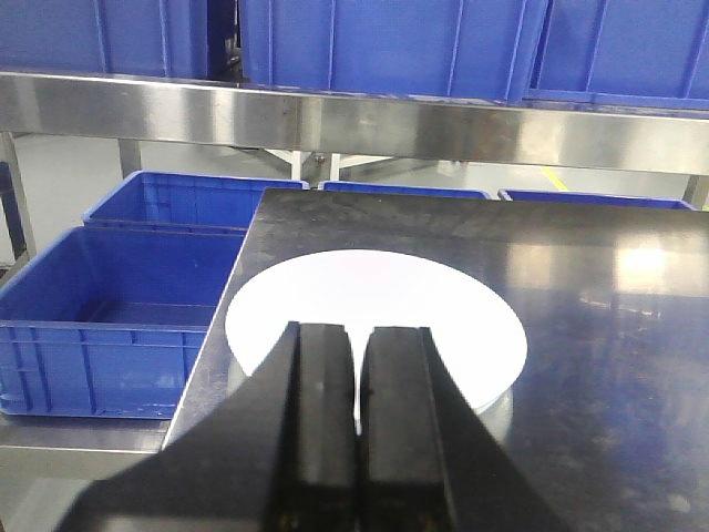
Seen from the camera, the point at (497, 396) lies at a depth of 0.284 meters.
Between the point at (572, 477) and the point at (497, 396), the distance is 0.048 meters.
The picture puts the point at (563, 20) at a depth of 0.674 meters.
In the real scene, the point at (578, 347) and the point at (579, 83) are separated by 0.460 meters, point to point.
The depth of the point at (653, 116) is 0.554 meters.
